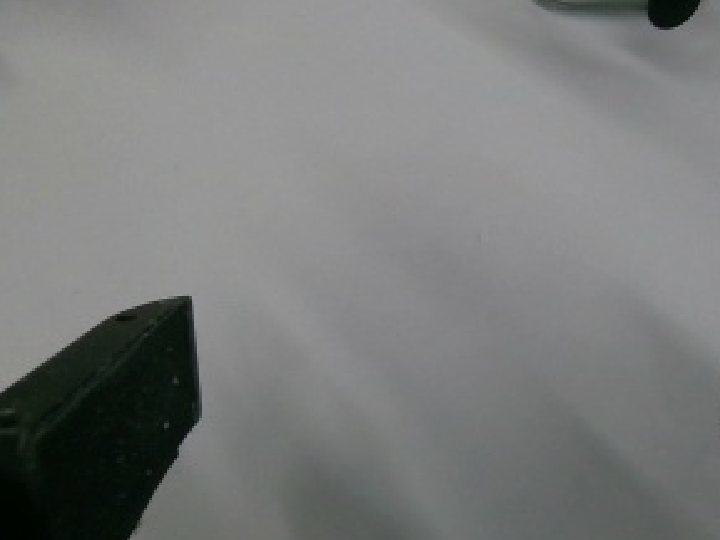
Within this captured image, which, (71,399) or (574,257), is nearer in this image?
(71,399)

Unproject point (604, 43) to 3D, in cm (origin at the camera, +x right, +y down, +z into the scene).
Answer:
(8.2, -7.6, 17.5)

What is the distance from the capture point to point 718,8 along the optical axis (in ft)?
0.591

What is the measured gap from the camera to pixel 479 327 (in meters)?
0.126

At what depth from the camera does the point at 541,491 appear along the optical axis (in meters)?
0.106

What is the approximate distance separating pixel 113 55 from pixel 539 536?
19.6 centimetres

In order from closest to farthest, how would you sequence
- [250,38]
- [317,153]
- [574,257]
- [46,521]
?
[46,521]
[574,257]
[317,153]
[250,38]

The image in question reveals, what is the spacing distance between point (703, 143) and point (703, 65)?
1.40 inches

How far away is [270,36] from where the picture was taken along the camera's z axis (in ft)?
0.629

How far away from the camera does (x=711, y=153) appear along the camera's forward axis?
0.482ft

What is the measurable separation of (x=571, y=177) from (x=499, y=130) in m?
0.026

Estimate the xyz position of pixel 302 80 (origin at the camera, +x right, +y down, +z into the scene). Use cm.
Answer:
(-1.8, -6.1, 17.8)

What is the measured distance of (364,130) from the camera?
163mm

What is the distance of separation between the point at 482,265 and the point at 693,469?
64 millimetres

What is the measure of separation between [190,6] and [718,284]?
198 millimetres

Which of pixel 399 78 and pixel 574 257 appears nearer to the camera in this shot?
pixel 574 257

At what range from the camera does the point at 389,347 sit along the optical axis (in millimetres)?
126

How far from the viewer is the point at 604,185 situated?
14.4 cm

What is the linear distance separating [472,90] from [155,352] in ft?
0.422

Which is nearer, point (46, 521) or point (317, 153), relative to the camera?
point (46, 521)

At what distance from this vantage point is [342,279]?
0.137m

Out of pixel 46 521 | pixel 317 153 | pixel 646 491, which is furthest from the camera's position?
pixel 317 153

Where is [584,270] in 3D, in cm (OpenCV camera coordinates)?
(5.7, 0.0, 13.2)
